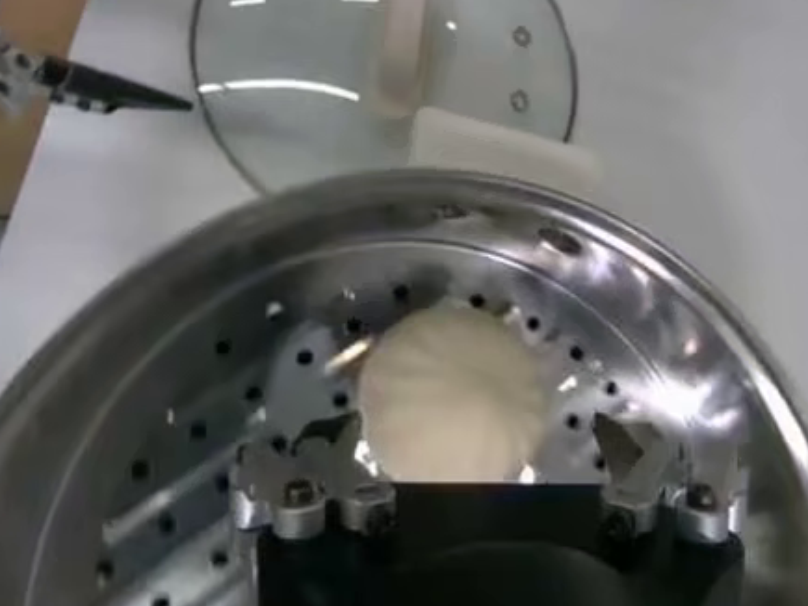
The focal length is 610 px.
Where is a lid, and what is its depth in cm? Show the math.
Location: (351, 30)
Endpoints: (196, 74), (558, 11)
Apparent span = √((558 - 196)² + (74 - 11)²) = 367 px
Physical span ≈ 27.7 cm
Distance = focal length × physical span / apparent span = 610 × 27.7 / 367 = 46.0 cm
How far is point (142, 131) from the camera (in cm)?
40.1
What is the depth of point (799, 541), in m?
0.215
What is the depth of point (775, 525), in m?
0.222
